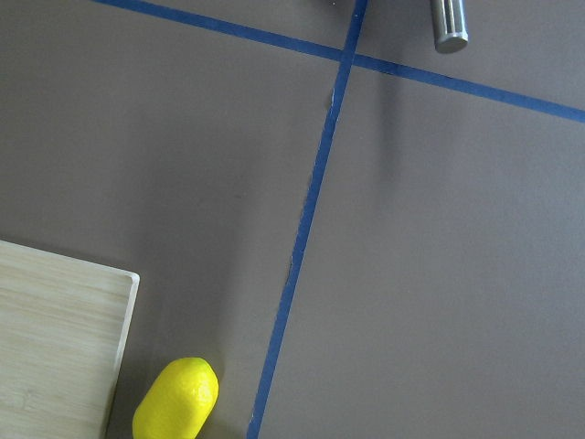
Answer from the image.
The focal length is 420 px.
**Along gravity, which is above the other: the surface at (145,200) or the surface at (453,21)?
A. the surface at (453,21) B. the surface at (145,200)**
A. the surface at (453,21)

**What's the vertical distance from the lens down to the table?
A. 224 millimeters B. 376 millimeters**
B. 376 millimeters

